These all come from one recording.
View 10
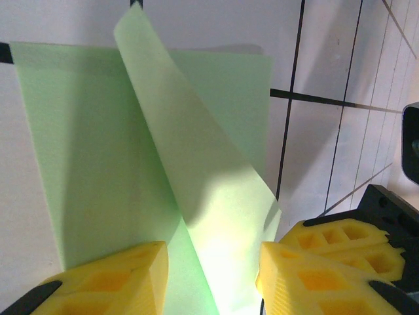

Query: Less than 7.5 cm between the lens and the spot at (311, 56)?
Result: No
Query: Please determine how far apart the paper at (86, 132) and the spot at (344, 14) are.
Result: 19.6 cm
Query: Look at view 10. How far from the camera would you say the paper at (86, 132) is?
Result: 6.9 cm
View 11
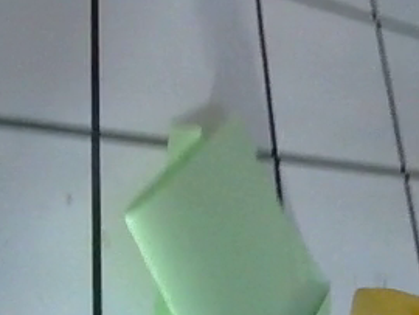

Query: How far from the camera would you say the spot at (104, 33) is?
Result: 27.0 cm
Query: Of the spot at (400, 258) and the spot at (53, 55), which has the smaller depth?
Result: The spot at (53, 55)
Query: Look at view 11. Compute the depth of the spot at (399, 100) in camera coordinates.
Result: 38.8 cm
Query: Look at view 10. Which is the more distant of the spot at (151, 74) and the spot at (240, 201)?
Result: The spot at (240, 201)
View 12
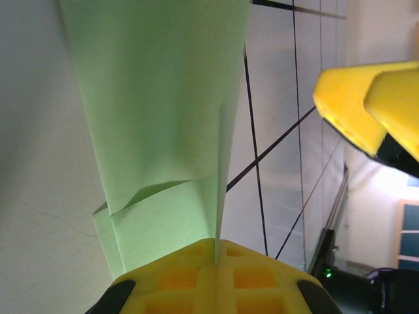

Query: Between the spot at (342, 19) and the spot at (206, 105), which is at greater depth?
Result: The spot at (342, 19)
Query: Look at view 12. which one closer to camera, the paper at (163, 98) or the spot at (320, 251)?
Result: The paper at (163, 98)
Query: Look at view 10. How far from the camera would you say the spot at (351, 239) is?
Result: 12.8 cm
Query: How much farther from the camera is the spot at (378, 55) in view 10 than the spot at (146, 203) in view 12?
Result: 17.0 cm
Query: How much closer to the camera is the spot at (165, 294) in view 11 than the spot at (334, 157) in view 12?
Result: 18.6 cm
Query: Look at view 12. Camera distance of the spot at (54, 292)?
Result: 7.4 cm
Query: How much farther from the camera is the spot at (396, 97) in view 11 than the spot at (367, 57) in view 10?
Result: 14.3 cm
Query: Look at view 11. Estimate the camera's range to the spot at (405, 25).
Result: 41.4 cm
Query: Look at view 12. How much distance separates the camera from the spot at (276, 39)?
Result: 19.4 cm
